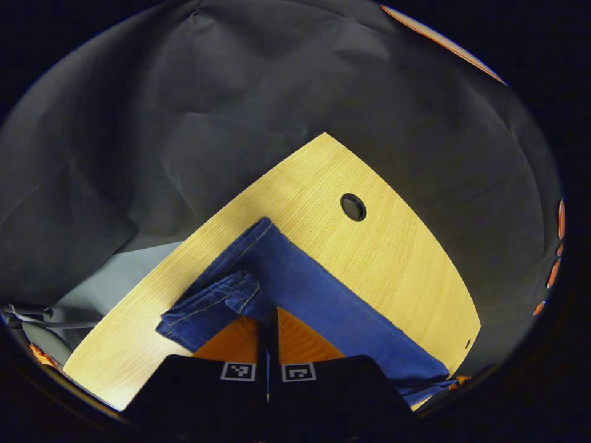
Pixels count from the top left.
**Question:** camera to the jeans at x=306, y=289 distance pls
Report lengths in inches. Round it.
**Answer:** Close to 10 in.

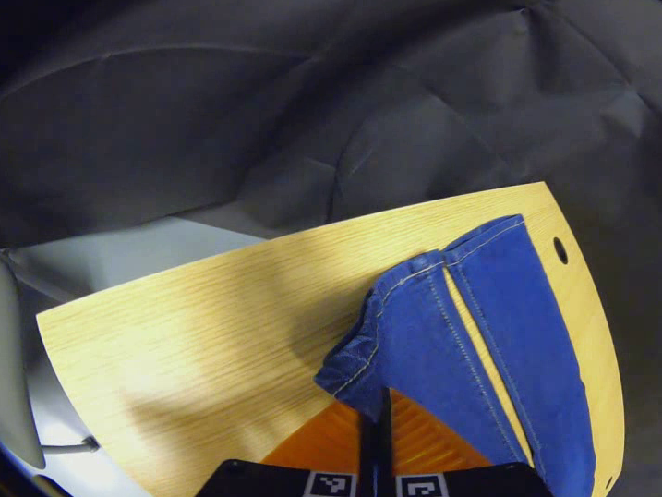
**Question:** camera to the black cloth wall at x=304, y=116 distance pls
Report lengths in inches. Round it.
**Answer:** Close to 22 in.

